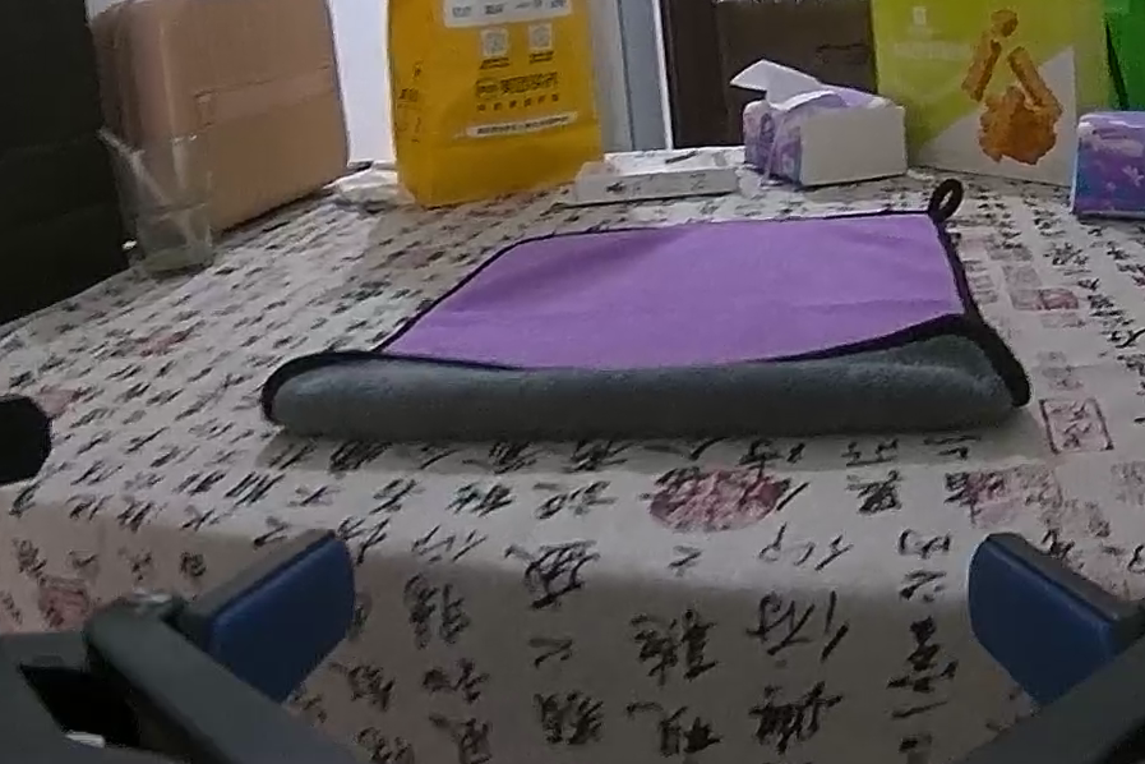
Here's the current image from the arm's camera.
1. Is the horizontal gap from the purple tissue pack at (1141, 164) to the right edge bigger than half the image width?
no
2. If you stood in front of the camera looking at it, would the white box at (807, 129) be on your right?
no
